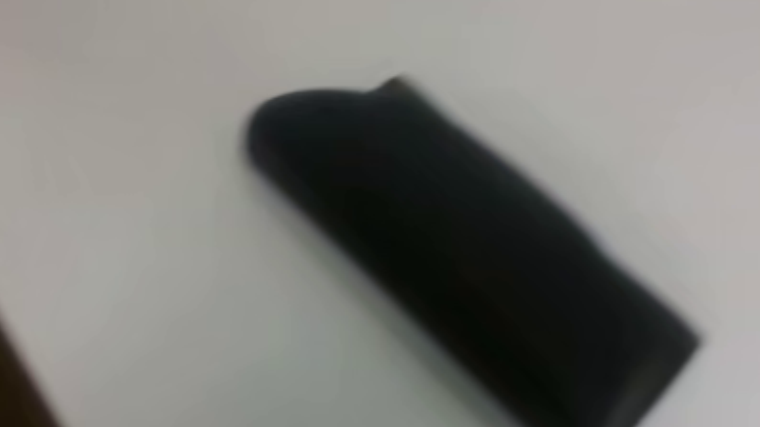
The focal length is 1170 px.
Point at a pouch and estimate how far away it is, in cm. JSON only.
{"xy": [479, 270], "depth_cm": 37.4}
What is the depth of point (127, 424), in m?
0.383
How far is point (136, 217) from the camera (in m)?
0.418
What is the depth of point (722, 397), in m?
0.378
